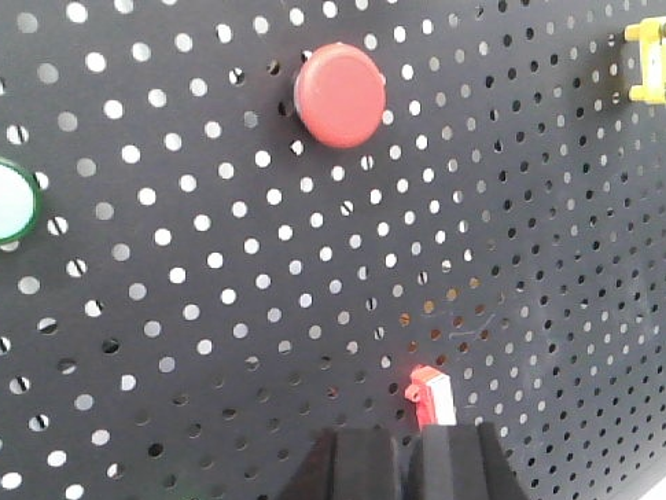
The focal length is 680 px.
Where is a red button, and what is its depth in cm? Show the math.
Position in the image: (339, 85)
Opposite edges: (340, 44), (340, 147)
Apparent size = 147 - 44 = 103 px
Physical size ~ 3.7 cm
Distance from the camera = focal length * physical size / apparent size = 680 * 3.7 / 103 = 24.4 cm
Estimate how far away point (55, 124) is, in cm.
23.0
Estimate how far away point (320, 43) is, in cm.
27.9
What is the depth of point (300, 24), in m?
0.27
